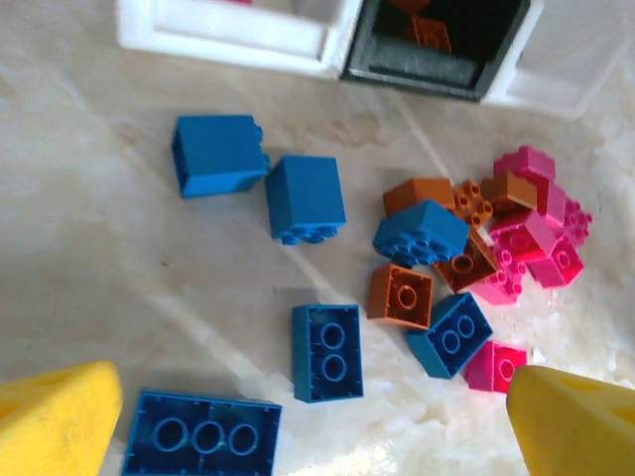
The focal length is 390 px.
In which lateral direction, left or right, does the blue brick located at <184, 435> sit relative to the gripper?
Left

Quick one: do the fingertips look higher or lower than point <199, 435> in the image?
Higher

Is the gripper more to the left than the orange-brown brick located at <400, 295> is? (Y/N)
Y

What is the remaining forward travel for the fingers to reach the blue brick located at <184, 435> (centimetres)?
Approx. 4.1 cm

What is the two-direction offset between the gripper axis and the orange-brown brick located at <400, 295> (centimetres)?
5.2 cm to the right, 6.0 cm down

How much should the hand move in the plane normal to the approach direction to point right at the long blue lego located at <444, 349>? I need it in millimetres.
77 mm to the right, 87 mm down

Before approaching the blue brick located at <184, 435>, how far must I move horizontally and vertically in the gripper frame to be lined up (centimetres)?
5.5 cm to the left, 7.3 cm down

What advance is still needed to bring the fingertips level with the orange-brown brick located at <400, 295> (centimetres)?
Approx. 12.8 cm

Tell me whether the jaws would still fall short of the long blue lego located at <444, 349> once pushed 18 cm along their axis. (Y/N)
N

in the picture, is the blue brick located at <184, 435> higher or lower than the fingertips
Lower

